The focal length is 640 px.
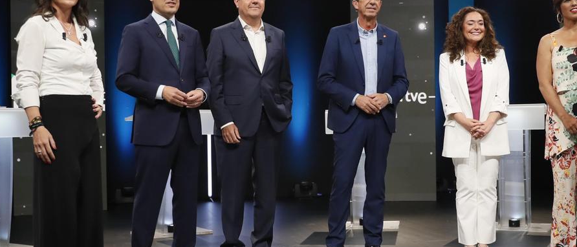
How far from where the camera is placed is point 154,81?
3.33m

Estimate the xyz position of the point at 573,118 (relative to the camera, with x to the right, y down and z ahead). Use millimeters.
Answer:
(1568, -27, 3433)

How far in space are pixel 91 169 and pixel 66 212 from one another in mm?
205

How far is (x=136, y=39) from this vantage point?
10.9 ft

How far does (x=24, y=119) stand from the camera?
4.32 m

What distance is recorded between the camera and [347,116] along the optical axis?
3.75 metres

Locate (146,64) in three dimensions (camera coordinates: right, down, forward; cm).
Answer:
(-72, -30, 334)

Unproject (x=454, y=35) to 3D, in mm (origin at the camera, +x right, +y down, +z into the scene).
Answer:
(983, -523, 3739)

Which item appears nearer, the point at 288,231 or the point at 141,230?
the point at 141,230

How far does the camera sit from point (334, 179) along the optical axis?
3.82m

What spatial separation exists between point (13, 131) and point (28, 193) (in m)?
2.20

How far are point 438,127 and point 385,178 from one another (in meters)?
1.30

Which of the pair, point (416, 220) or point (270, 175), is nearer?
point (270, 175)

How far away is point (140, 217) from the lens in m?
3.32

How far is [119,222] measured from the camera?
5.76m

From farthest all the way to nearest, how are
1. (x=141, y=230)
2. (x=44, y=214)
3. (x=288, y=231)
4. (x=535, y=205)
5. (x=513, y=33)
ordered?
(x=513, y=33) → (x=535, y=205) → (x=288, y=231) → (x=141, y=230) → (x=44, y=214)

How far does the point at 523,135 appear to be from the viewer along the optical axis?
15.5 ft

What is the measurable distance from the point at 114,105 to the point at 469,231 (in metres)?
4.51

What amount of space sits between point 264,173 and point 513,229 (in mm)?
2142

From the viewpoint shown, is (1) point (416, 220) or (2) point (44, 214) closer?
(2) point (44, 214)

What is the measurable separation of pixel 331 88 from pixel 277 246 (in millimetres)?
1287

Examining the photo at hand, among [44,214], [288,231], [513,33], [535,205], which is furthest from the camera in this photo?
[513,33]

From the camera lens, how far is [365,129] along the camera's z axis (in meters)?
3.74
